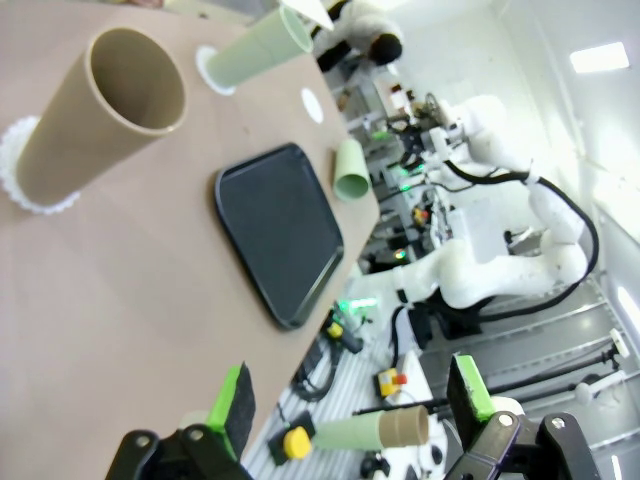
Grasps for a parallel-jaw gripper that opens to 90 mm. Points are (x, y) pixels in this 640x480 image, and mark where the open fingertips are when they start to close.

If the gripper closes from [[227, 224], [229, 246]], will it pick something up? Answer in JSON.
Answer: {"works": false, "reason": "slips"}

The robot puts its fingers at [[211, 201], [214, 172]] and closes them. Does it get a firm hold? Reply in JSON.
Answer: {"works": false, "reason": "too_narrow"}

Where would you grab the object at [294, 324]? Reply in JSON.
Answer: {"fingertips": [[207, 172], [224, 191]]}

